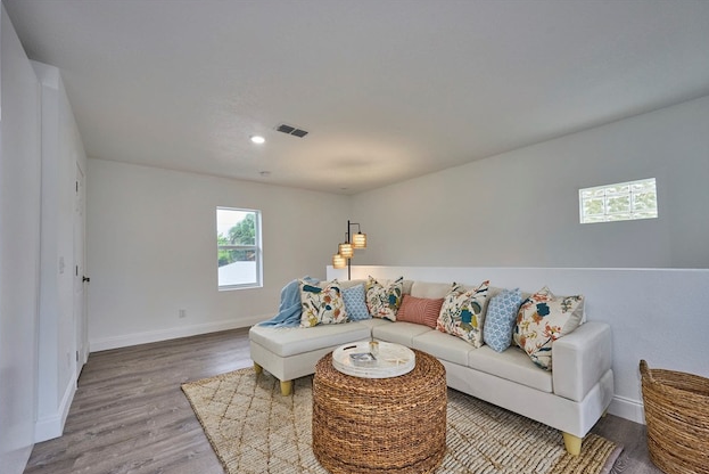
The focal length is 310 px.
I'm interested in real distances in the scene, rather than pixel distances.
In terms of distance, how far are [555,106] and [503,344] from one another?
209 centimetres

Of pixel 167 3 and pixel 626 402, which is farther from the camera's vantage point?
pixel 626 402

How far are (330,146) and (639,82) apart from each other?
274 centimetres

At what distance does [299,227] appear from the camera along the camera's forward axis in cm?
587

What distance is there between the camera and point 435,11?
5.30ft

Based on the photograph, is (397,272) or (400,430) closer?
(400,430)

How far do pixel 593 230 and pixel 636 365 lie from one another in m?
1.47

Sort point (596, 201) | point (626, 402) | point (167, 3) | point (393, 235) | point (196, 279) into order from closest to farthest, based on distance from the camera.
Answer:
point (167, 3)
point (626, 402)
point (596, 201)
point (196, 279)
point (393, 235)

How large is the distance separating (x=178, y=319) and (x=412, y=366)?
3.97 meters

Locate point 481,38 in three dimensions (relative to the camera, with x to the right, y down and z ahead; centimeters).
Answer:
(75, -117, 182)

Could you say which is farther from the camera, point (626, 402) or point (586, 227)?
point (586, 227)

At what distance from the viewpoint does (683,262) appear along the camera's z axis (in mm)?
2673

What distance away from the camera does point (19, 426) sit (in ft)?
5.41

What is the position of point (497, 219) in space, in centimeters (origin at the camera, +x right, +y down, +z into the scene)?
(188, -23, 404)

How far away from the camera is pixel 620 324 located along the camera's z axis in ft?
7.49

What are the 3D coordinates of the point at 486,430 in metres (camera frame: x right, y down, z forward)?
(0.89, 1.30, 2.06)

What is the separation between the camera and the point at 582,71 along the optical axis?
2.18 metres

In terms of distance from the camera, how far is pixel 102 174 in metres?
4.04

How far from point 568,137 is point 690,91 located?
0.96m

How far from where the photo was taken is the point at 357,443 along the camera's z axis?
162 cm

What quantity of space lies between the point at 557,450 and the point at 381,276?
2462mm

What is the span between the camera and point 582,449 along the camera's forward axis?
186 centimetres

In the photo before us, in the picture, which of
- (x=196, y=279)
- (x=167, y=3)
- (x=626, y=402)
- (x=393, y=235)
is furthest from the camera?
(x=393, y=235)
